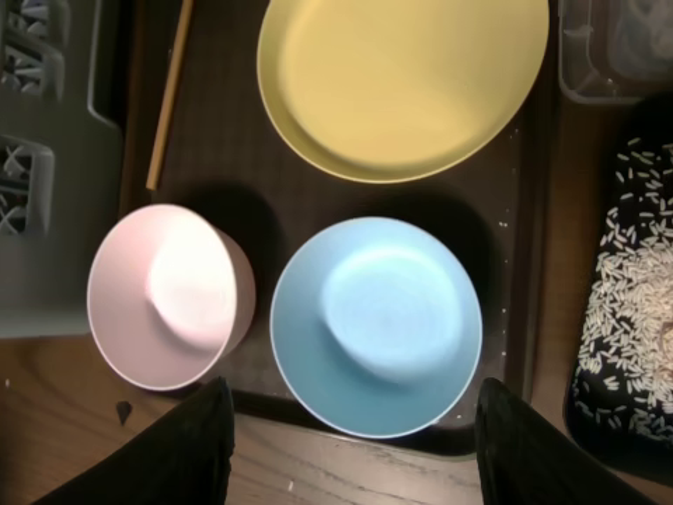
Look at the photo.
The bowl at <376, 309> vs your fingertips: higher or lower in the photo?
Higher
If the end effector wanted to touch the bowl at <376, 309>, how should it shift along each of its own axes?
Right by 0.016 m, down by 0.085 m, forward by 0.180 m
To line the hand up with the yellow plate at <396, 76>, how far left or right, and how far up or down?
Right by 0.029 m, up by 0.051 m
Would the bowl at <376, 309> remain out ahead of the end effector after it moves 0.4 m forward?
No
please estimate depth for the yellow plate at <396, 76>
0.302 m
